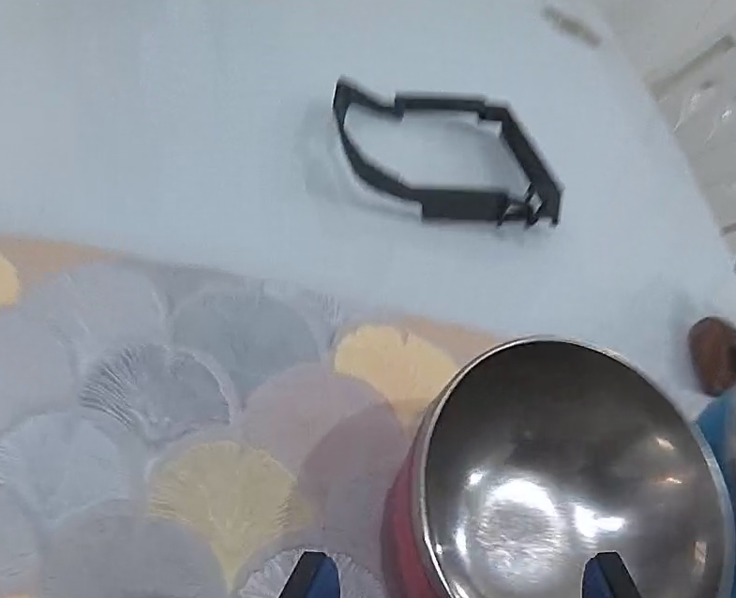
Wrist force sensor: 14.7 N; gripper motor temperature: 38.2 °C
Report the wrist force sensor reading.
14.7 N
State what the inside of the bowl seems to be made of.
Shiny metal, likely stainless steel
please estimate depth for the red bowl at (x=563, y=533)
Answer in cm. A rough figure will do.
About 19 centimetres.
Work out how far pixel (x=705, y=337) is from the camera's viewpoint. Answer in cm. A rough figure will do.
About 34 centimetres.
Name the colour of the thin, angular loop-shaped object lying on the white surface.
Black
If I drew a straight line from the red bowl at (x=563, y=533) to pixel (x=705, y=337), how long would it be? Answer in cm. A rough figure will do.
About 22 centimetres.
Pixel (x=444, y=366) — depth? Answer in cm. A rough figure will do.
About 25 centimetres.
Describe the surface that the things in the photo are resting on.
They are on a white tabletop partly covered by a mat with a colourful fan-shaped leaf pattern.
